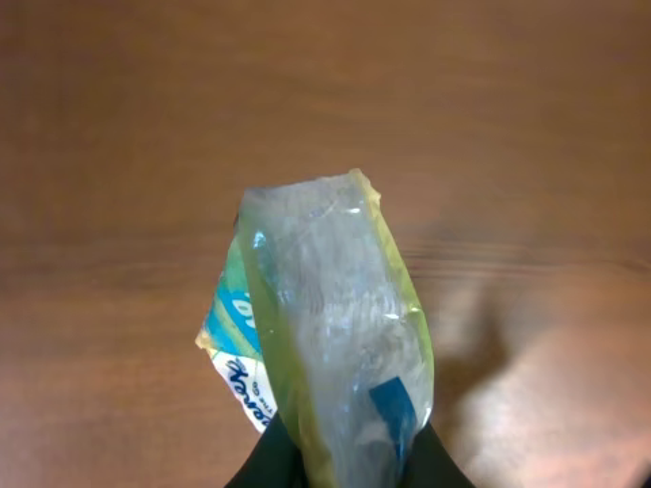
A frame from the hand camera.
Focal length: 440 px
Q: What distance separates the surface at x=11, y=355 from the camera?
A: 13.0in
Q: Is the surface at x=377, y=115 in excess of 8in from the lens?
A: Yes
Q: distance from camera to the surface at x=640, y=185?
A: 20.3in
Q: what is distance of the surface at x=436, y=46 to the camera
A: 16.0in
Q: Which is closer to the camera if you compare the surface at x=646, y=450 and the surface at x=440, y=212?
A: The surface at x=440, y=212
Q: Using depth, how far is the surface at x=640, y=185 from the surface at x=11, y=355?
A: 26.0in
